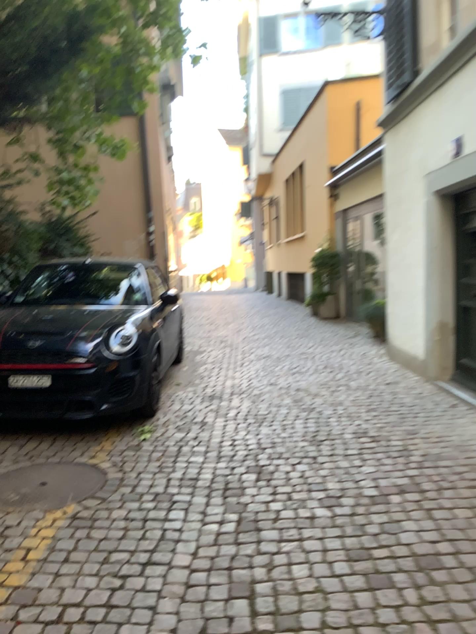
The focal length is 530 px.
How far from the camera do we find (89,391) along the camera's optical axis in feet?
13.4

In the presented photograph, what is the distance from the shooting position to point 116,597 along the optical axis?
2.11 meters

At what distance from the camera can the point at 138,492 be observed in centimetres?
301

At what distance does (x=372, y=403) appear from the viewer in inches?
179

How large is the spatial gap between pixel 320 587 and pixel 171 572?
0.64 m

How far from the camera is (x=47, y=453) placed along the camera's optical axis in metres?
3.63

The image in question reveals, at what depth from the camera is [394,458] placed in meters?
3.33

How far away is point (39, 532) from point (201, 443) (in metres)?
1.45

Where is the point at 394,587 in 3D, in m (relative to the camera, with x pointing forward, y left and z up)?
(2.07, -0.62, -1.09)

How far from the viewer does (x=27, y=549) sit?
2.42 m

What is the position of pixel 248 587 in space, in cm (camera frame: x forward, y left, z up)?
(214, -4, -113)

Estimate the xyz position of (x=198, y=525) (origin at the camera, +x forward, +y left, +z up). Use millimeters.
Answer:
(2645, 194, -1084)

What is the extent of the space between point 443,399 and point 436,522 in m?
2.24

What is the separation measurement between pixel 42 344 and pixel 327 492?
2.55 m

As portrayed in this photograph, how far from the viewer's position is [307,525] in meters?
2.59

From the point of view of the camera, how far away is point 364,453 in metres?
3.45
